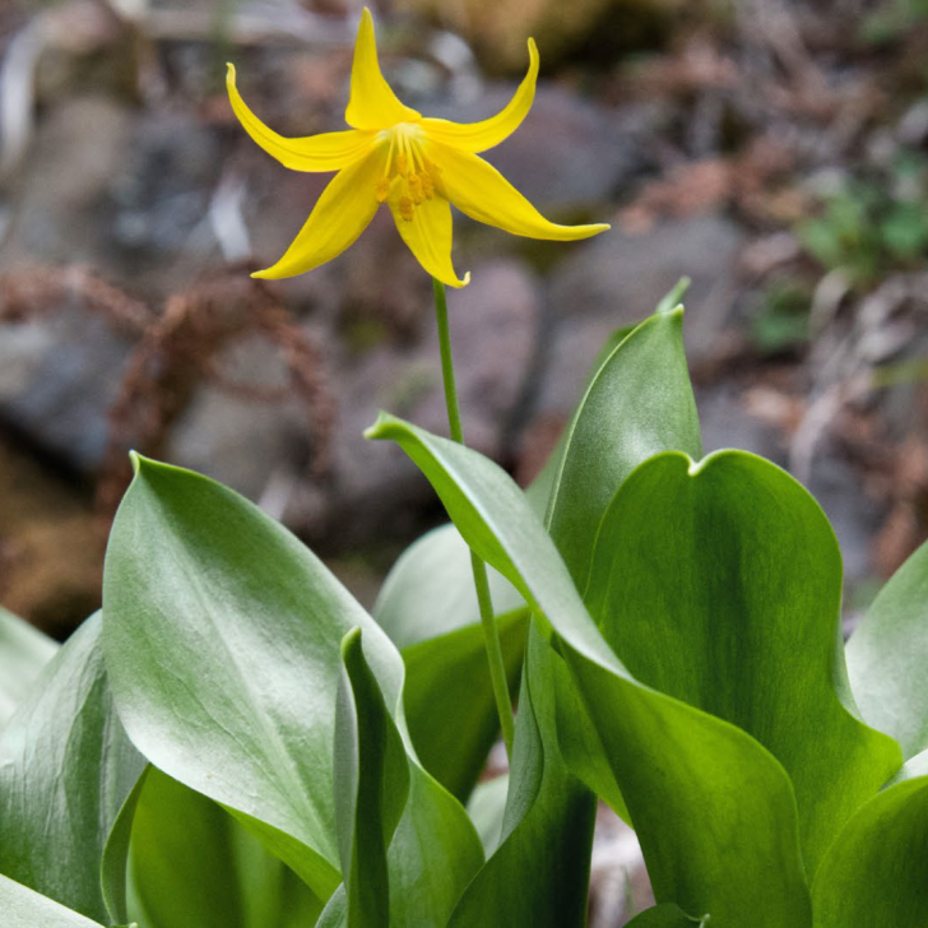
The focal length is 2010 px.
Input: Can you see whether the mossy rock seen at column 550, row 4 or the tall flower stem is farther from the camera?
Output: The mossy rock lies farther out.
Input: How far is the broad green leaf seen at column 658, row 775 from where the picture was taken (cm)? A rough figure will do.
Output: The depth is 29 cm.
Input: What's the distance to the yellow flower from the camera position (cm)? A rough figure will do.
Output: Looks like 29 cm.
